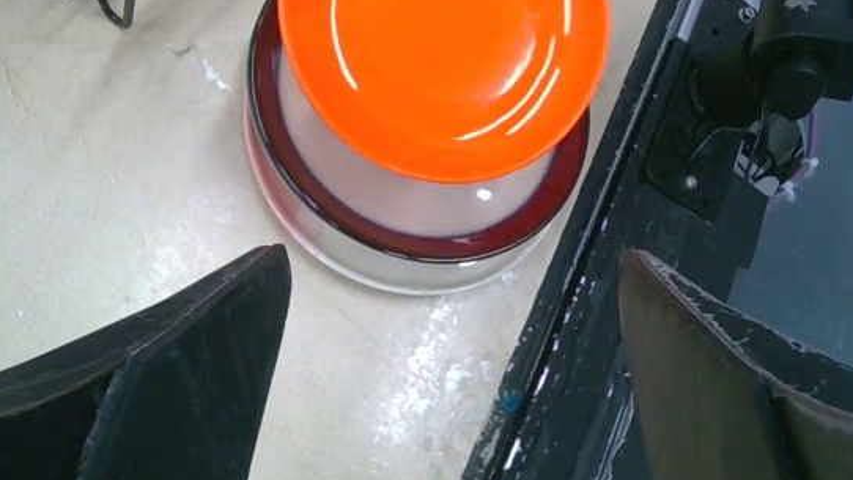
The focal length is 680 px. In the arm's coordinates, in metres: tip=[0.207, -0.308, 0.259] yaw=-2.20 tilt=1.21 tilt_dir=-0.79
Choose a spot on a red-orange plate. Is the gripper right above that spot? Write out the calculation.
Red-orange plate: at (441, 2)
Spot straight below the gripper: (285, 332)
Offset right in the picture ≈ 0.037 m
Offset up in the picture ≈ 0.138 m
Picture right, in the arm's axes = (cos(yaw), sin(yaw)) = (cos(-2.20), sin(-2.20)) = (-0.589, -0.808)
Picture up, in the arm's axes = (-sin(yaw), cos(yaw)) = (0.808, -0.589)
Move = offset right * picture right + offset up * picture up = 0.037 * (-0.589, -0.808) + 0.138 * (0.808, -0.589) = (0.090, -0.111) m
Target = tip + move = (0.207, -0.308) + (0.090, -0.111) = (0.297, -0.419) m
Distance to move = sqrt(0.090^2 + (-0.111)^2) = 0.143 m
Lined up (within 0.02 m)? 0.143 >= 0.02, so no
